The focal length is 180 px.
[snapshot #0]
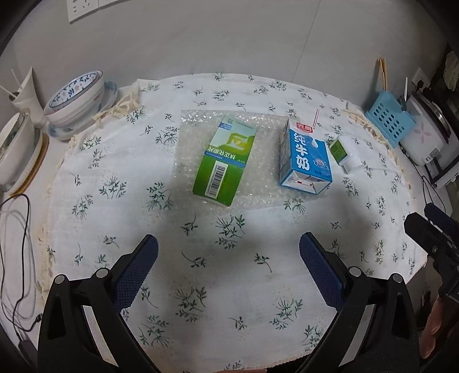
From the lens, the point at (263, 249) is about 20.3 centimetres away.
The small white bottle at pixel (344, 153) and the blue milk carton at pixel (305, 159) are 12.3 centimetres apart.
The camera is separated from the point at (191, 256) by 19.0 centimetres.
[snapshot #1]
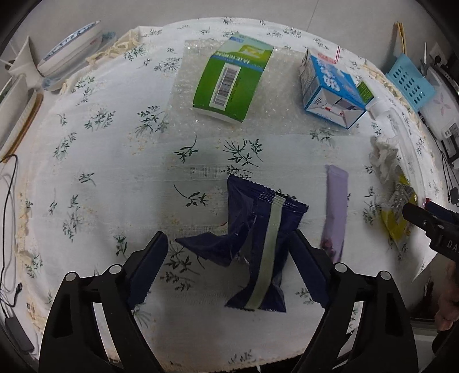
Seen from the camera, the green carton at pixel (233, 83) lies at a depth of 12.6 centimetres.
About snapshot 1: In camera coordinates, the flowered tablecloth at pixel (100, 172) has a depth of 13.8 centimetres.
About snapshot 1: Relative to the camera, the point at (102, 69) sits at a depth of 18.1 centimetres.
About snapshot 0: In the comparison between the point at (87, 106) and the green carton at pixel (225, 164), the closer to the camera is the green carton at pixel (225, 164).
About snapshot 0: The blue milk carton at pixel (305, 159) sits 21.4 centimetres from the camera.
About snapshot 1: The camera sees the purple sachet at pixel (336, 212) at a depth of 14.2 centimetres.
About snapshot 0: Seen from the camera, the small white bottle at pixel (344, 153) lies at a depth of 26.5 centimetres.
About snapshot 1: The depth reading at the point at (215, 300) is 11.4 centimetres.
